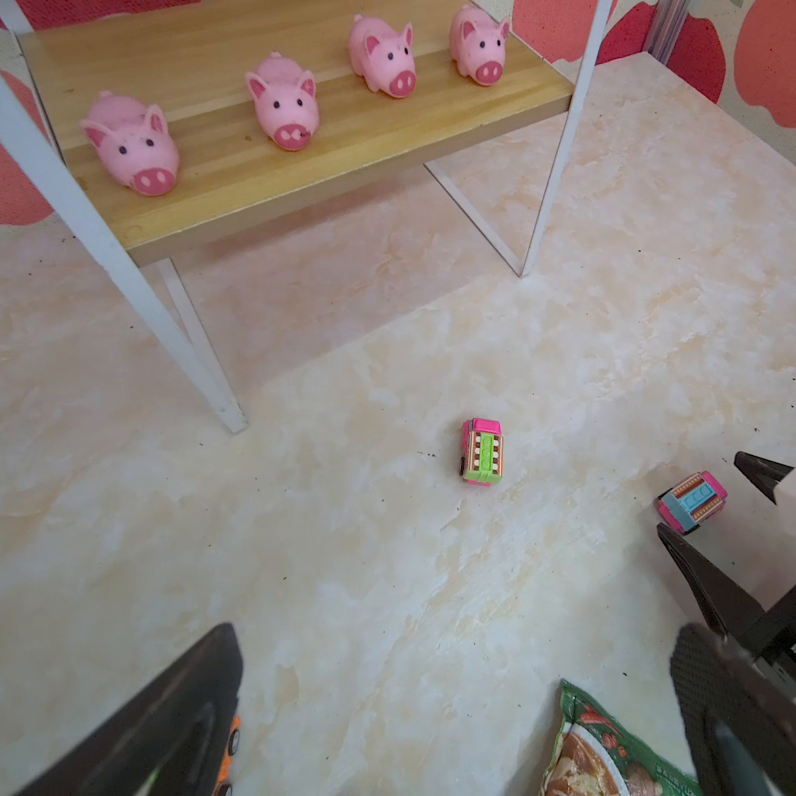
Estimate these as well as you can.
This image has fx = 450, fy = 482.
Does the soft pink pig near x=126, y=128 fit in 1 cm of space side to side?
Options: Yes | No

No

